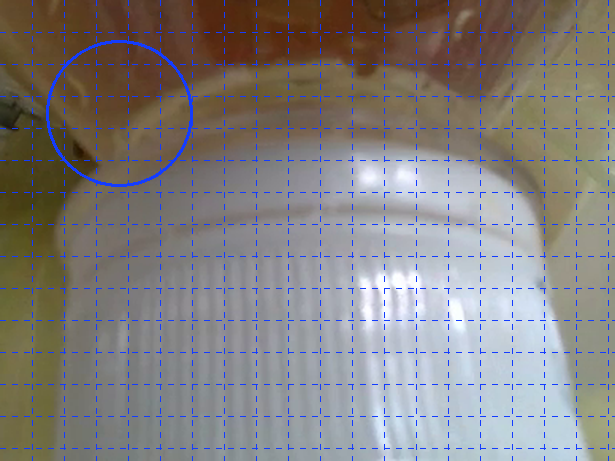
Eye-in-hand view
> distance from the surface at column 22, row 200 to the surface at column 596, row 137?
21cm.
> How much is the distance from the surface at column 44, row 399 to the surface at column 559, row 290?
13cm.
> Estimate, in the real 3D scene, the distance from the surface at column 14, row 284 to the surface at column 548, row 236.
16cm.
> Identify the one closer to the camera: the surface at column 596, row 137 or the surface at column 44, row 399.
The surface at column 596, row 137.
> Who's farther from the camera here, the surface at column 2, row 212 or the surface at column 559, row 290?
The surface at column 2, row 212.
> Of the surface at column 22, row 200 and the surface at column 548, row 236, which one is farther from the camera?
The surface at column 22, row 200.
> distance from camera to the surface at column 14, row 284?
20cm.
